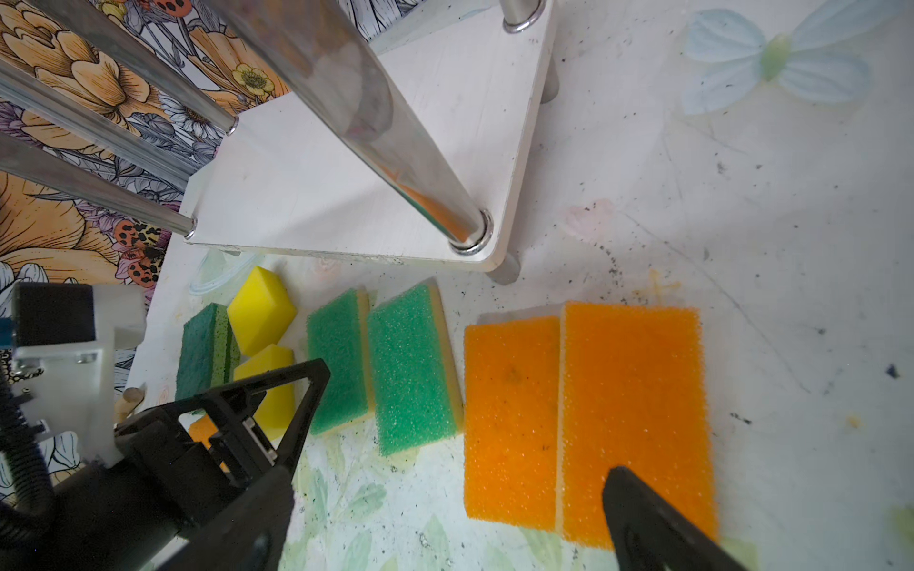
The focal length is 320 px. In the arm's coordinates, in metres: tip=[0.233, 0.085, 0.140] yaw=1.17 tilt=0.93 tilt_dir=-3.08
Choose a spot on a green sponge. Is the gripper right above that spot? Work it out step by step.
Green sponge: pixel (417, 391)
Where the gripper would land: (545, 452)
Gap right in the picture ≈ -0.095 m
Gap up in the picture ≈ 0.038 m
Picture right, in the arm's axes = (cos(yaw), sin(yaw)) = (cos(1.17), sin(1.17)) = (0.390, 0.921)
Picture up, in the arm's axes = (-sin(yaw), cos(yaw)) = (-0.921, 0.390)
Move = gap right × picture right + gap up × picture up = -0.095 × (0.390, 0.921) + 0.038 × (-0.921, 0.390) = (-0.072, -0.073) m
Goal = tip + move = (0.233, 0.085) + (-0.072, -0.073) = (0.161, 0.012) m
Distance to move = √((-0.072)² + (-0.073)²) = 0.103 m
Lined up (within 0.02 m)? 0.103 ≥ 0.02, so no
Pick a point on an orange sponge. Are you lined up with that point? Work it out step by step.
Orange sponge: pixel (633, 415)
Where the gripper would land: (545, 452)
Gap right in the picture ≈ 0.049 m
Gap up in the picture ≈ 0.018 m
Picture right, in the arm's axes = (cos(yaw), sin(yaw)) = (cos(1.17), sin(1.17)) = (0.390, 0.921)
Picture up, in the arm's axes = (-sin(yaw), cos(yaw)) = (-0.921, 0.390)
Move = gap right × picture right + gap up × picture up = 0.049 × (0.390, 0.921) + 0.018 × (-0.921, 0.390) = (0.003, 0.052) m
Goal = tip + move = (0.233, 0.085) + (0.003, 0.052) = (0.236, 0.137) m
Distance to move = √(0.003² + 0.052²) = 0.052 m
Lined up (within 0.02 m)? 0.052 ≥ 0.02, so no
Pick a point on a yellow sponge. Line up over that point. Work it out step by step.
Yellow sponge: pixel (262, 310)
Where the gripper would land: (545, 452)
Gap right in the picture ≈ -0.307 m
Gap up in the picture ≈ 0.132 m
Picture right, in the arm's axes = (cos(yaw), sin(yaw)) = (cos(1.17), sin(1.17)) = (0.390, 0.921)
Picture up, in the arm's axes = (-sin(yaw), cos(yaw)) = (-0.921, 0.390)
Move = gap right × picture right + gap up × picture up = -0.307 × (0.390, 0.921) + 0.132 × (-0.921, 0.390) = (-0.241, -0.231) m
Goal = tip + move = (0.233, 0.085) + (-0.241, -0.231) = (-0.008, -0.146) m
Distance to move = √((-0.241)² + (-0.231)²) = 0.334 m
Lined up before moving (within 0.02 m)? 0.334 ≥ 0.02, so no
